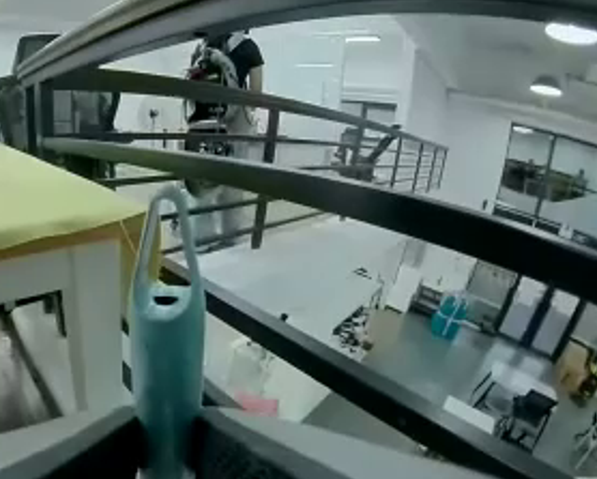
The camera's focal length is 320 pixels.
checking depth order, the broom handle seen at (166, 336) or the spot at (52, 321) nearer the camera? The broom handle seen at (166, 336) is closest.
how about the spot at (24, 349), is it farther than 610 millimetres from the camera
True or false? True
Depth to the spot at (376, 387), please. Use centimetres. I'd estimate 31.4 centimetres.
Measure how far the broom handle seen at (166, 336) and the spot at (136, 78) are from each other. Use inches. 46.5 inches
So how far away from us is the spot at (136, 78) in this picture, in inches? Approximately 38.1 inches.
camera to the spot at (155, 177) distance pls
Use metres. 1.245 metres, roughly.
